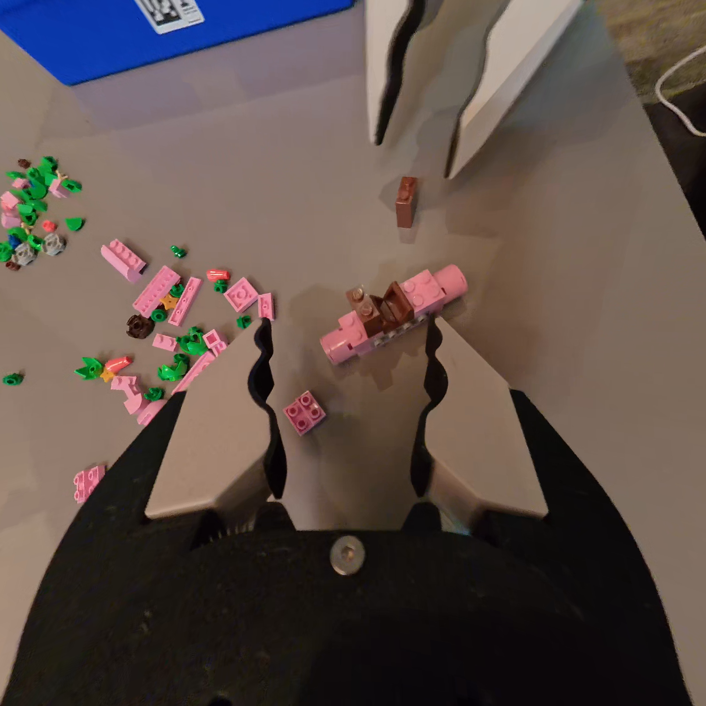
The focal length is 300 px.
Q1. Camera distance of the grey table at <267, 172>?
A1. Roughly 19.7 cm

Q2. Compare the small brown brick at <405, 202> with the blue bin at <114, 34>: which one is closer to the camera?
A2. The small brown brick

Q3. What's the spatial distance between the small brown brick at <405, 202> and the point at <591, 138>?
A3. Roughly 10.8 cm

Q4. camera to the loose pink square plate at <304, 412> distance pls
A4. Roughly 14.9 cm

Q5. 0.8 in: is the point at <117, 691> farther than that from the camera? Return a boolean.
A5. True

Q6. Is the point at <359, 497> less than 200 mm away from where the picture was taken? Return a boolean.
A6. True

